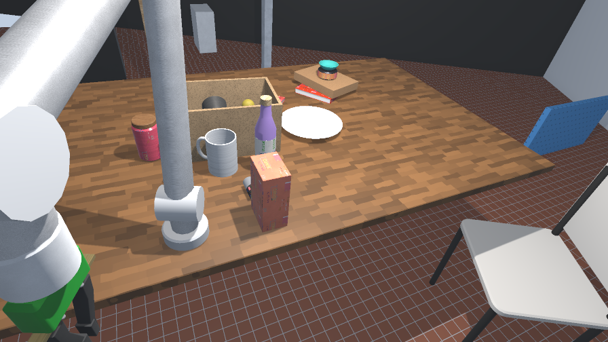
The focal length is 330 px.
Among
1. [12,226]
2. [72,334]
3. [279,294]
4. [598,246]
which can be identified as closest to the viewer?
[12,226]

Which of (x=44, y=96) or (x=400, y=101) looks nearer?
(x=44, y=96)

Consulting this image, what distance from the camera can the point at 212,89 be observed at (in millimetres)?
1078

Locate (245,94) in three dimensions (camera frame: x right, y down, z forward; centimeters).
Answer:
(-19.7, -25.9, 112.6)

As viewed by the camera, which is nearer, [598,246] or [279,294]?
[598,246]

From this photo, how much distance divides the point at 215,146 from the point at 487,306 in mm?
1554

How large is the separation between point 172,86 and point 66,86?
1.085 feet

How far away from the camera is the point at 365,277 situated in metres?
1.712

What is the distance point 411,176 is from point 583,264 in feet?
5.317

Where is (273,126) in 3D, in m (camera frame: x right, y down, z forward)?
(-0.083, -0.122, 0.911)

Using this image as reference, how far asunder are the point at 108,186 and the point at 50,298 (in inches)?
26.64

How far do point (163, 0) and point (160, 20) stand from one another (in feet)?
0.100

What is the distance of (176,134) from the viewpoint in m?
0.629

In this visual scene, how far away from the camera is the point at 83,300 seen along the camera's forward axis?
35.7 cm

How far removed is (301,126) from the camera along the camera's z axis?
120.8 cm

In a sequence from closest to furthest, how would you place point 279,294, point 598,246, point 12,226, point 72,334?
point 12,226 → point 72,334 → point 598,246 → point 279,294

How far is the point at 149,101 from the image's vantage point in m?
1.265

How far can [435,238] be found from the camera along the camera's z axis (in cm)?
196.1

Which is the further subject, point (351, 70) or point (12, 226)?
point (351, 70)

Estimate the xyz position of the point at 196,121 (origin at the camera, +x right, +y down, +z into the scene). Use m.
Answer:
(-0.299, -0.137, 0.922)

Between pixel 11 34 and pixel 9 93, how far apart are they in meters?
0.065

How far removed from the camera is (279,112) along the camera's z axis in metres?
0.990

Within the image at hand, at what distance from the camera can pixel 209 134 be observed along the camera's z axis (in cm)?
93.5
